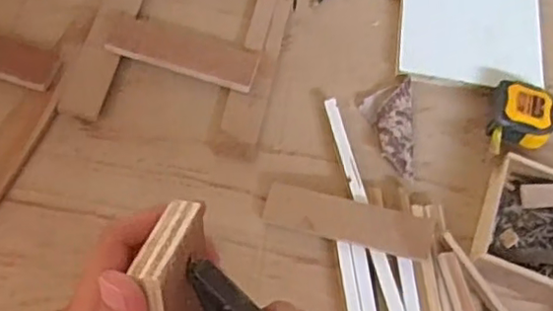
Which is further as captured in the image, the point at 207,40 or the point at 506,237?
the point at 207,40

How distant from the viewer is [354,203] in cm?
74.5

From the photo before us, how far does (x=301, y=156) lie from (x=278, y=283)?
0.548ft

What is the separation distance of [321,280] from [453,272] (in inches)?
5.74

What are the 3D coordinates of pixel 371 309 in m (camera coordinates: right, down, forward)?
(0.102, 0.168, 0.700)

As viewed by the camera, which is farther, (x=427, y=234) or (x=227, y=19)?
(x=227, y=19)

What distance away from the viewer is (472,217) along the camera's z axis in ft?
2.541

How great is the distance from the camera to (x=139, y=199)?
2.464ft

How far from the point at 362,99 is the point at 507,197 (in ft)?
0.699

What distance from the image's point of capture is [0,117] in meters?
0.783

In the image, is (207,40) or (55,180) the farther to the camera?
(207,40)

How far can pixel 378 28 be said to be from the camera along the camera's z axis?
0.899m

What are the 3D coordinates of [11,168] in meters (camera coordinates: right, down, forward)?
(-0.319, 0.015, 0.738)

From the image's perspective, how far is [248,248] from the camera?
2.415 feet

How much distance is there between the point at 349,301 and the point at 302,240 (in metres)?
0.086

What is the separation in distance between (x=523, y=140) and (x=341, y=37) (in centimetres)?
27.2

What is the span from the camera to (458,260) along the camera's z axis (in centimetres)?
72.7

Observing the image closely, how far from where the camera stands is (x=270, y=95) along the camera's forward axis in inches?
32.54

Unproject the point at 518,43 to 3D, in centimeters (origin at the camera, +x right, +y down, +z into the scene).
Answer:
(33.1, -15.3, 89.6)

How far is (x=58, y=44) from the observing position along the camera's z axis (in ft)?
2.698

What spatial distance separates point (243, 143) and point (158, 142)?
0.353 ft
